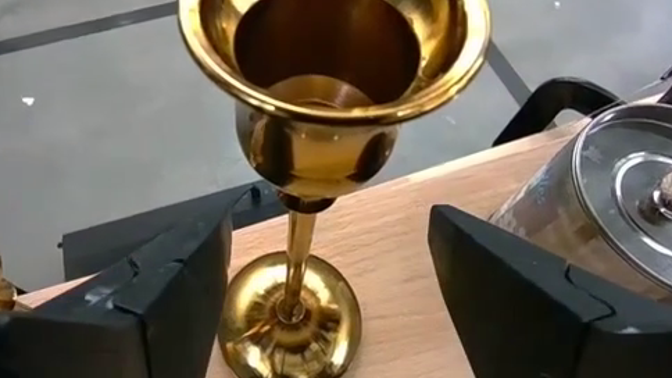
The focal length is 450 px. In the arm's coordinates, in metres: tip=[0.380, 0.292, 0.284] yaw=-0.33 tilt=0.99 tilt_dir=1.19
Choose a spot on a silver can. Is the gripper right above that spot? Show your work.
Silver can: pixel (644, 235)
Going straight down, the gripper lands at: (333, 232)
Gap right in the image ~ 0.109 m
Gap up in the image ~ 0.016 m
Image right, in the arm's axes = (cos(yaw), sin(yaw)) = (cos(-0.33), sin(-0.33)) = (0.946, -0.324)
Image up, in the arm's axes = (-sin(yaw), cos(yaw)) = (0.324, 0.946)
Move = gap right * image right + gap up * image up = 0.109 * (0.946, -0.324) + 0.016 * (0.324, 0.946) = (0.108, -0.020) m
Goal = tip + move = (0.380, 0.292) + (0.108, -0.020) = (0.488, 0.272) m
Distance to move = sqrt(0.108**2 + (-0.020)**2) = 0.110 m
Lined up (within 0.02 m)? 0.110 >= 0.02, so no
